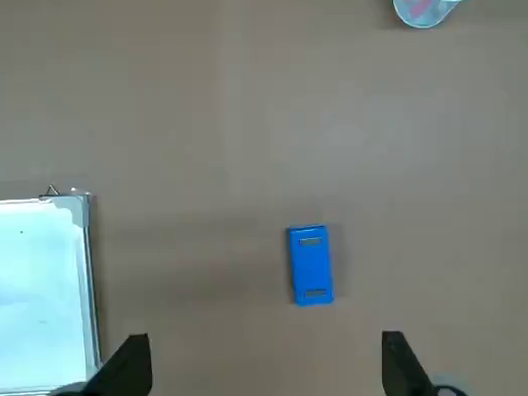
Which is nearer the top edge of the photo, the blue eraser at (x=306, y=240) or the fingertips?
The blue eraser at (x=306, y=240)
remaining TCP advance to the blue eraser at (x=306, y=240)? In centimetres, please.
37.6 cm
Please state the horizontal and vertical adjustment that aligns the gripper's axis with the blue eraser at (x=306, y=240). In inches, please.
Right 1.1 in / down 1.9 in
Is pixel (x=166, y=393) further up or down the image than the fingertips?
Down
